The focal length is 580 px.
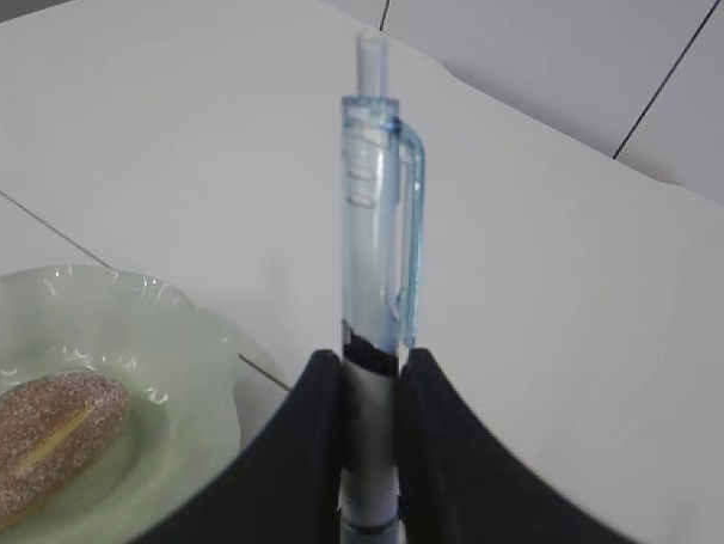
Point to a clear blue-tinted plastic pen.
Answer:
(373, 280)

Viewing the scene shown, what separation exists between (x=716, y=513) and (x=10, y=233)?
62.3 centimetres

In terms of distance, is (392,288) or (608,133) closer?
(392,288)

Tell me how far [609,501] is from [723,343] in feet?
0.83

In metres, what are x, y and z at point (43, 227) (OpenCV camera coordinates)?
(-0.276, -0.039, 0.517)

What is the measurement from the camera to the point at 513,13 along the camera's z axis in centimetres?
78.5

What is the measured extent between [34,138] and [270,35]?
1.194ft

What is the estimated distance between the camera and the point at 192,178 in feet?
1.96

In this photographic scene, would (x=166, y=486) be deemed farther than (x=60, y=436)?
Yes

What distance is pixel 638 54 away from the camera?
0.73 metres

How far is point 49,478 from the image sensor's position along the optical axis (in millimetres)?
341

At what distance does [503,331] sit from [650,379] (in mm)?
144

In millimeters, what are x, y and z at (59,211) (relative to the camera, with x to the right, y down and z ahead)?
(-271, -55, 533)

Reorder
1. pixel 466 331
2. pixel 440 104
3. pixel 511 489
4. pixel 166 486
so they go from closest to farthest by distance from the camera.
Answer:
pixel 511 489 < pixel 166 486 < pixel 466 331 < pixel 440 104

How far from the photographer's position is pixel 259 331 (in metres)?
0.50

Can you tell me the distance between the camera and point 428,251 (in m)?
0.60

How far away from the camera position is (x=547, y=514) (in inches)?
2.63

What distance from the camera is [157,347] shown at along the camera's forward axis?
439mm
